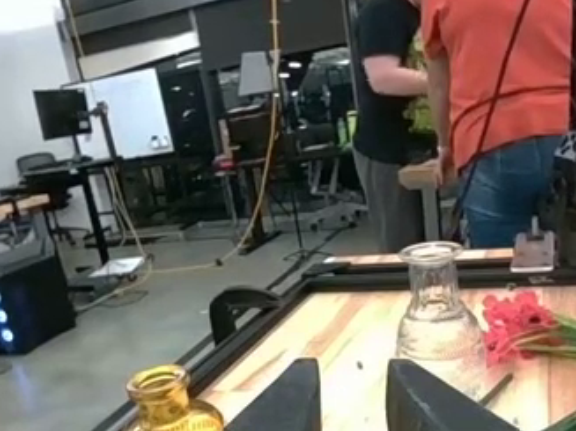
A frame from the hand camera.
Relative to my fingers, the vase at (441, 329) is on my right.
